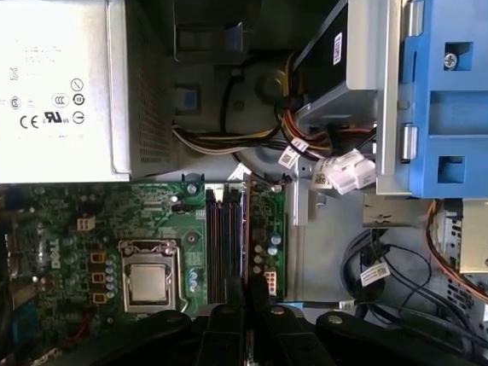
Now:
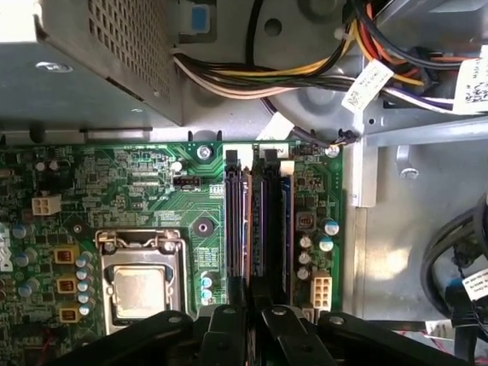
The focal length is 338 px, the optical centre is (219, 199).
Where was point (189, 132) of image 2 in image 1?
[182, 174]
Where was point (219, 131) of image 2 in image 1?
[202, 174]
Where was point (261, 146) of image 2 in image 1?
[230, 185]
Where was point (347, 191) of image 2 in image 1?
[288, 214]
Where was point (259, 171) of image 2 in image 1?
[228, 202]
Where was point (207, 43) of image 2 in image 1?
[195, 115]
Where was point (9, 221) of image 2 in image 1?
[59, 233]
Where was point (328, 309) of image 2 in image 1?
[274, 293]
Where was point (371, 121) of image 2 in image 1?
[303, 168]
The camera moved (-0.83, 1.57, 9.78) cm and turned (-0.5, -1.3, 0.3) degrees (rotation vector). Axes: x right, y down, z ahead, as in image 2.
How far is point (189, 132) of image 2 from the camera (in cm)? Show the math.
In image 1: (182, 174)
Lens distortion: small
Corrected for the turn = (182, 174) rotated by (0.5, 1.3, -0.3) degrees = (190, 171)
Disparity in y = 171 − 132 = 39 px
Pixels from centre = 171 − 199 = -28 px
Depth = (focal length × move down − pixels from centre × move ahead) / disparity = (338 × 1.57 − (-28) × 9.78) / 39 = (530.66 − (-273.84)) / 39 = 804.5 / 39 = 20.6 cm
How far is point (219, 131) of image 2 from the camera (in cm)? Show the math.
In image 1: (202, 174)
Lens distortion: small
Corrected for the turn = (202, 174) rotated by (0.5, 1.3, -0.3) degrees = (210, 171)
Disparity in y = 171 − 131 = 40 px
Pixels from centre = 171 − 199 = -28 px
Depth = (focal length × move down − pixels from centre × move ahead) / disparity = (338 × 1.57 − (-28) × 9.78) / 40 = (530.66 − (-273.84)) / 40 = 804.5 / 40 = 20.1 cm
